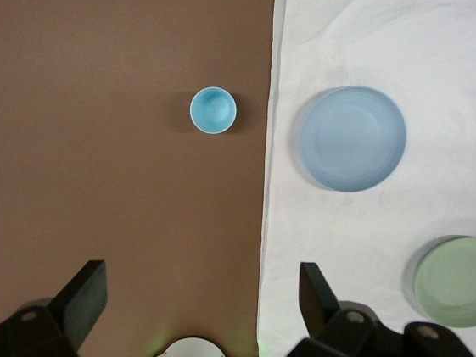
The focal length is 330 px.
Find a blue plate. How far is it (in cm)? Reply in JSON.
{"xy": [353, 130], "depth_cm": 61.3}
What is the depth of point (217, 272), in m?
0.675
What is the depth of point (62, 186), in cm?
65.5
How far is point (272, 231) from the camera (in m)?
0.654
